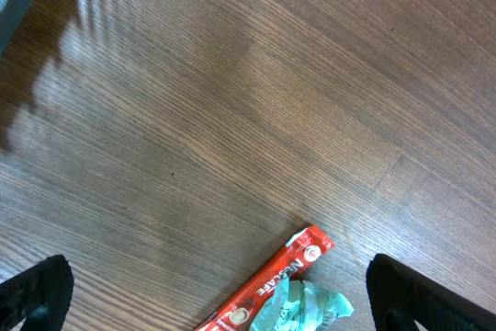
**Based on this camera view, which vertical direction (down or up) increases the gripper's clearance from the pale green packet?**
Up.

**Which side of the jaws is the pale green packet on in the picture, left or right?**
Right.

